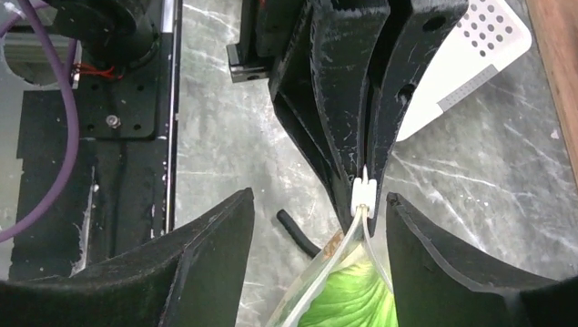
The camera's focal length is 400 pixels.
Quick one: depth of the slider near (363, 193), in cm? 16.8
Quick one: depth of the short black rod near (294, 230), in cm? 37.8
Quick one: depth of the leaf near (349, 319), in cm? 19.6
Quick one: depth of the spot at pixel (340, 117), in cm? 14.7
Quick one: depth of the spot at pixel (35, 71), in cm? 39.2
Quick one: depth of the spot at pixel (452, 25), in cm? 12.2
